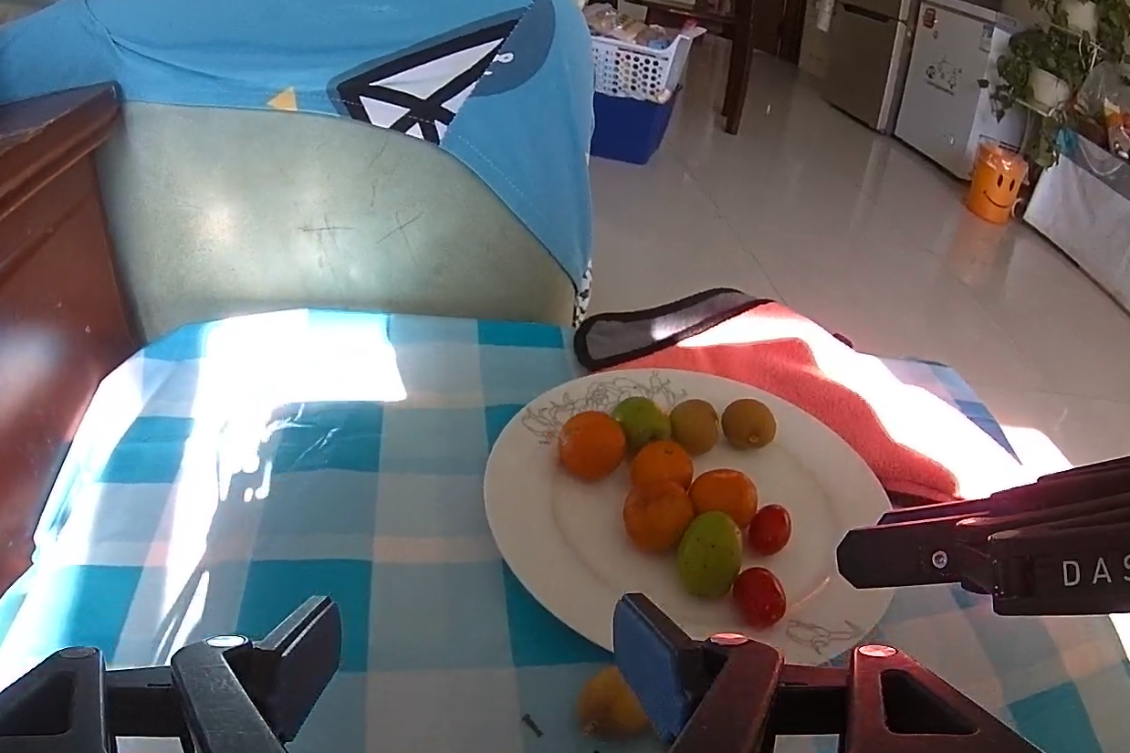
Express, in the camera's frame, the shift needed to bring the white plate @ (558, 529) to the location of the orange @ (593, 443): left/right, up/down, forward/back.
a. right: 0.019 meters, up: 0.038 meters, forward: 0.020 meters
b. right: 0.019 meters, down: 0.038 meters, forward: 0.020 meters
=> a.
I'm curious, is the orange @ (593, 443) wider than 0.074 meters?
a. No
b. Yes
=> a.
